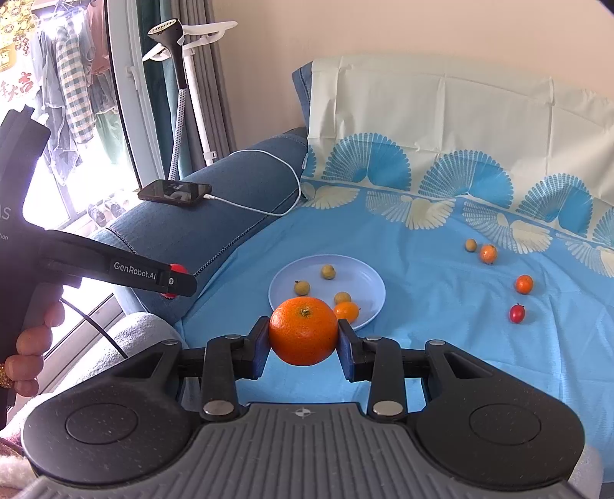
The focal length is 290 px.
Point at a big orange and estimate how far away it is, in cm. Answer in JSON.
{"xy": [303, 331], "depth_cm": 11.7}
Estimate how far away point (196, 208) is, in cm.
51.1
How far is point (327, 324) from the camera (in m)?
0.121
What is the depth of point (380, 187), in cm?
78.5
